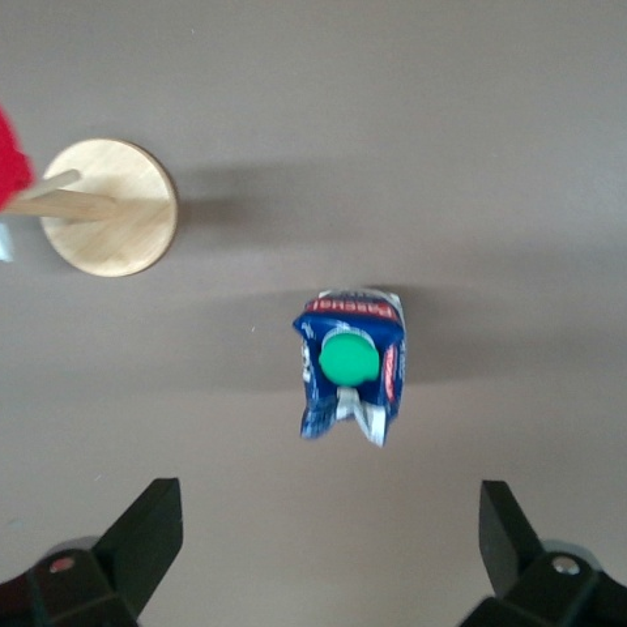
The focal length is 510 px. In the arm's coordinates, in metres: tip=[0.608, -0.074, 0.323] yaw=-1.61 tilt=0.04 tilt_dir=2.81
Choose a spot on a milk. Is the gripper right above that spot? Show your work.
Milk: at (352, 365)
Going straight down, the gripper lands at: (347, 397)
Error right in the picture ~ 0.003 m
Error up in the picture ~ 0.020 m
Picture right, in the arm's axes = (cos(yaw), sin(yaw)) = (cos(-1.61), sin(-1.61)) = (-0.039, -0.999)
Picture up, in the arm's axes = (-sin(yaw), cos(yaw)) = (0.999, -0.039)
Move = error right * picture right + error up * picture up = 0.003 * (-0.039, -0.999) + 0.020 * (0.999, -0.039) = (0.020, -0.004) m
Target = tip + move = (0.608, -0.074) + (0.020, -0.004) = (0.628, -0.078) m
Distance to move = sqrt(0.020**2 + (-0.004)**2) = 0.02040 m
Lined up (within 0.02 m)? 0.02040 >= 0.02, so no
